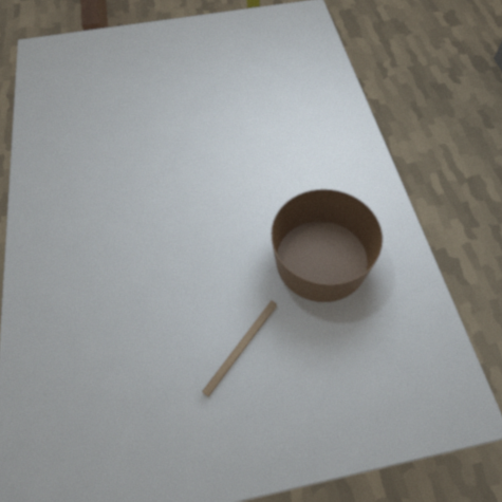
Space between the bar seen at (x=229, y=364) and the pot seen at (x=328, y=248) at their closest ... 4.8 cm
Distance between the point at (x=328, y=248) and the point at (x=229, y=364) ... 36.0 cm
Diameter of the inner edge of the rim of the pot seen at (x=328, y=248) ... 23.7 cm
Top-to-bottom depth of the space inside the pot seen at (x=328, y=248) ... 11.6 cm
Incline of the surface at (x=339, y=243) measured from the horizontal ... 0°
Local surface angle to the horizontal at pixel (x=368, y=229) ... 84°
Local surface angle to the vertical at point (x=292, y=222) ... 7°
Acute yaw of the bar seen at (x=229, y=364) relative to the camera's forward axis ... 40°
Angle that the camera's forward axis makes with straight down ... 29°
